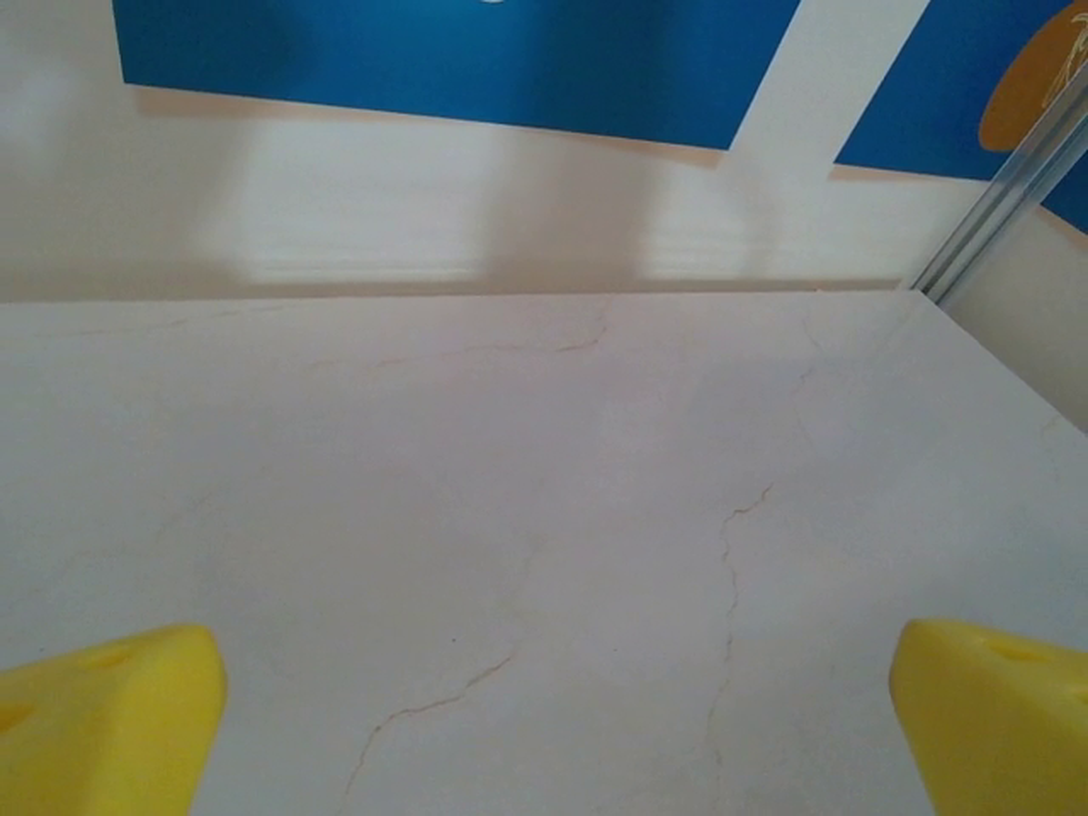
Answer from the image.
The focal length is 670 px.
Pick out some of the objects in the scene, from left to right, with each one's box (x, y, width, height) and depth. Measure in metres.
blue poster: [114, 0, 685, 150]; 0.478 m
blue poster: [838, 0, 250, 231]; 0.604 m
metal pole: [911, 63, 177, 241]; 0.670 m

